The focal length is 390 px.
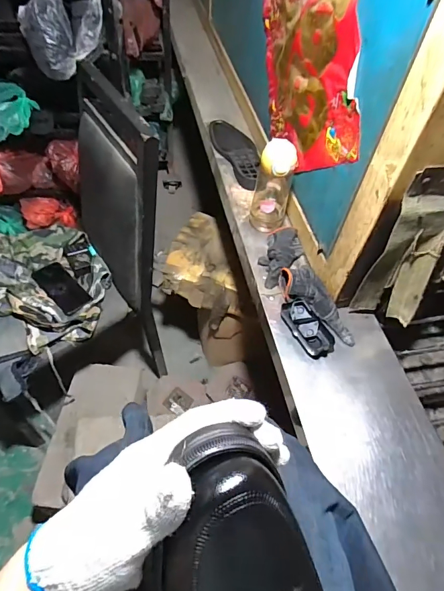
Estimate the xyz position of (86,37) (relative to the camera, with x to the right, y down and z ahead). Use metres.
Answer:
(-0.341, -0.647, 0.967)

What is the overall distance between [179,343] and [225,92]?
88.6 cm

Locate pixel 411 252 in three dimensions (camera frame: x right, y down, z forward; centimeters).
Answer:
(29.7, -6.8, 60.4)

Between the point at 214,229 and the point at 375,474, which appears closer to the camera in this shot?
the point at 375,474

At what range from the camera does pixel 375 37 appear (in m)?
0.501

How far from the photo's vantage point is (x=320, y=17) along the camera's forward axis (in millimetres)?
619

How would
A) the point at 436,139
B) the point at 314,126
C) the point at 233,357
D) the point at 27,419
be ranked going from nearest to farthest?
the point at 436,139 < the point at 314,126 < the point at 27,419 < the point at 233,357

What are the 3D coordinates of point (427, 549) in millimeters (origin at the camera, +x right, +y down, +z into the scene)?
(271, 336, 508)

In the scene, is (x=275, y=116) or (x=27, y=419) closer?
(x=275, y=116)

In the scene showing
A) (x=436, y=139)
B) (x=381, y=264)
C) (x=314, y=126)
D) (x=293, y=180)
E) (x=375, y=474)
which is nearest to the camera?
(x=436, y=139)

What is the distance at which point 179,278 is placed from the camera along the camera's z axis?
110.3 centimetres

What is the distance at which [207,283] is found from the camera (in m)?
1.085

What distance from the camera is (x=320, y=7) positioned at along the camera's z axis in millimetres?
618

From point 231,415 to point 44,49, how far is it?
1067 millimetres

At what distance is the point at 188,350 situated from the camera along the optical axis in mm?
1451

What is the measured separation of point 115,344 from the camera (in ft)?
4.405

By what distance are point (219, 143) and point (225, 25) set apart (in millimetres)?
504

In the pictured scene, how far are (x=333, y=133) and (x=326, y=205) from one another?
0.119m

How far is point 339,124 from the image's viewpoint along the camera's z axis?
62.0cm

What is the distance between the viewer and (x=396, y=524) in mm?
523

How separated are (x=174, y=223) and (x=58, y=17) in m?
1.148

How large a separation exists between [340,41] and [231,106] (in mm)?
652
